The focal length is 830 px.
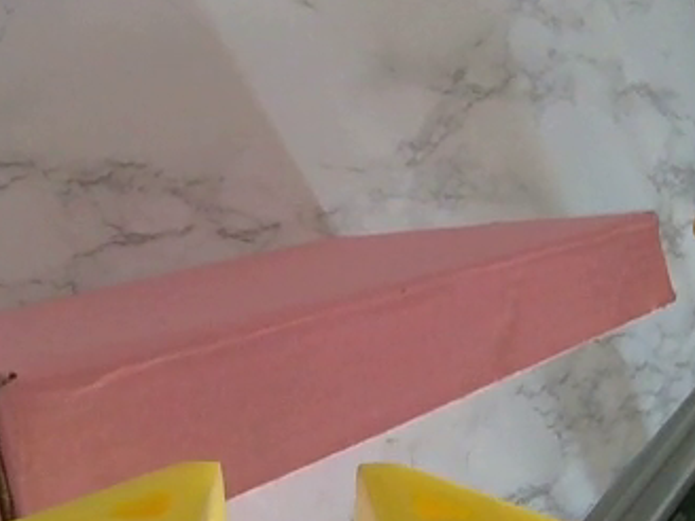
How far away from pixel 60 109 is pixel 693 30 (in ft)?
1.66

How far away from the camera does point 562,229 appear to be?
216 millimetres

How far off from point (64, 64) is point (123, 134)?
2.9 cm

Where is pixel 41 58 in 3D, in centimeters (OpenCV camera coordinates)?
(-9.6, -6.4, 25.3)

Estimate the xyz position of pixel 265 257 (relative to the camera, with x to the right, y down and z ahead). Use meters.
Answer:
(-0.029, -0.001, 0.288)

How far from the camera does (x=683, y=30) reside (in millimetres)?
596

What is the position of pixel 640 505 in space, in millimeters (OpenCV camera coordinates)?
(167, 140, 488)

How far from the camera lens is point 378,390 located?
15.5 cm

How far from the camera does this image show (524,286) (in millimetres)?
187

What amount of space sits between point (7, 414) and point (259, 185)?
0.686ft

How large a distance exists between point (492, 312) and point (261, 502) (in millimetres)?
153

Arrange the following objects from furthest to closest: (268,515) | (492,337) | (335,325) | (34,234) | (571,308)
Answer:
(268,515), (34,234), (571,308), (492,337), (335,325)

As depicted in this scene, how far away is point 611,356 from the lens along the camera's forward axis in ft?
1.57

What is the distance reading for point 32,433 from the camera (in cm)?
10.9

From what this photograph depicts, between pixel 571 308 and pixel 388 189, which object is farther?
pixel 388 189

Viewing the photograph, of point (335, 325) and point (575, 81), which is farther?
point (575, 81)

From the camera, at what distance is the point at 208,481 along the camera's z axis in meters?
0.08

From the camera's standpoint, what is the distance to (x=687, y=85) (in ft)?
1.94

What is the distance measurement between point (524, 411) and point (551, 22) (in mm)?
217

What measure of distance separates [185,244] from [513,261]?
13.6cm

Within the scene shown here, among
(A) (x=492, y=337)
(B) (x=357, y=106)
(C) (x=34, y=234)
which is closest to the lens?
(A) (x=492, y=337)

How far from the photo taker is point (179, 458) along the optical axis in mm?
125

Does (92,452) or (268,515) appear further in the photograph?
(268,515)
